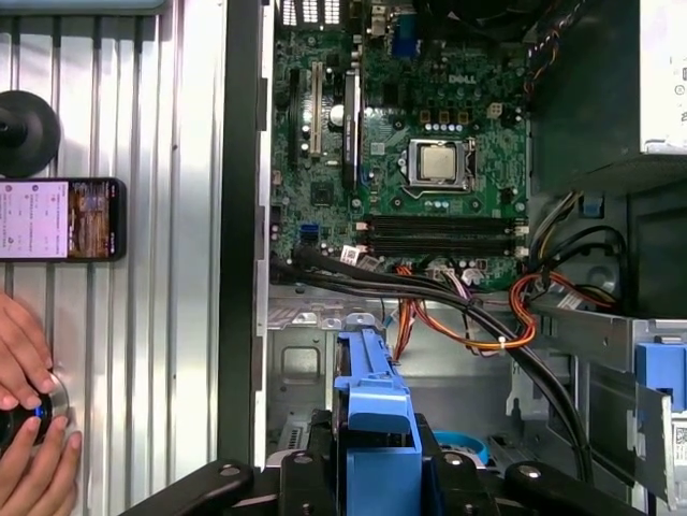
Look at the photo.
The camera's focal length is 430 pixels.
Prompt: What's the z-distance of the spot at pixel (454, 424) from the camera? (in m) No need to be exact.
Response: 0.41

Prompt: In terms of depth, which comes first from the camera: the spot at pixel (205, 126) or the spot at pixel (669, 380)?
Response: spot at pixel (669, 380)

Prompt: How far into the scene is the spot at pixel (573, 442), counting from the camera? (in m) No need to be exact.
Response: 0.28

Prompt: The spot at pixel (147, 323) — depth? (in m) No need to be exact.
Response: 0.41

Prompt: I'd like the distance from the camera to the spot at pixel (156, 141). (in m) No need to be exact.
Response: 0.41

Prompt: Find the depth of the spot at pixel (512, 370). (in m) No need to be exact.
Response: 0.36

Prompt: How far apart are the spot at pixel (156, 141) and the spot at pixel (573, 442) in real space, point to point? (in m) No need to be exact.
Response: 0.44

